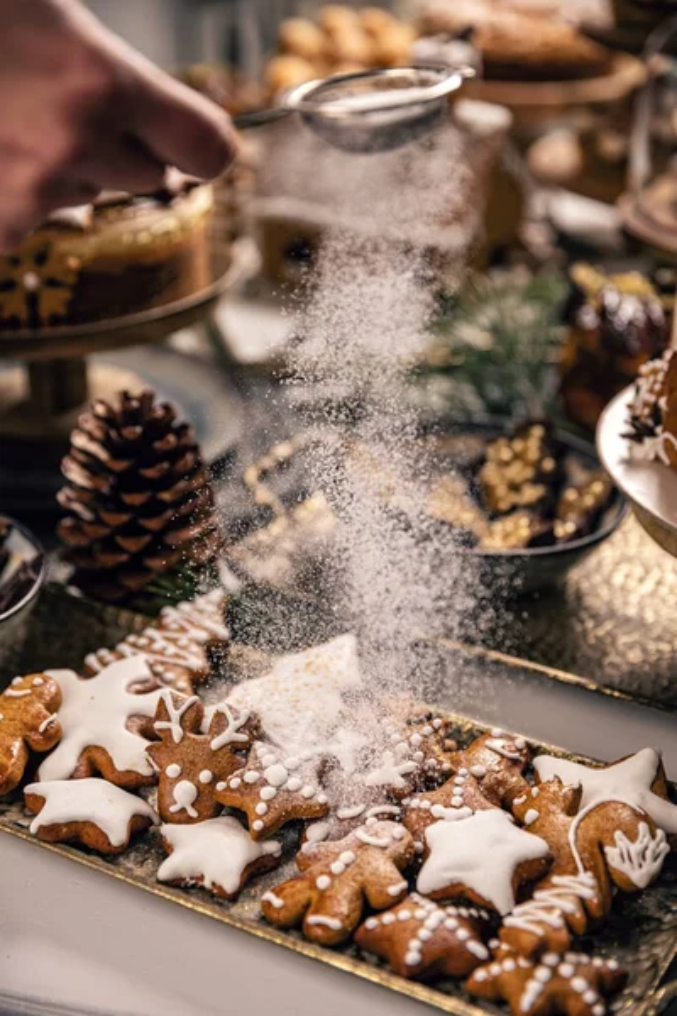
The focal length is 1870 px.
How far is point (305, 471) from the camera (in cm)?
75.2
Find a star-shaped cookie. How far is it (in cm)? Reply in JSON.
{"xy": [481, 861], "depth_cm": 66.1}
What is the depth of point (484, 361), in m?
1.04
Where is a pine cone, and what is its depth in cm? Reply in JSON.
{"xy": [134, 498], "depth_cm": 82.8}
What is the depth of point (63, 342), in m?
0.88
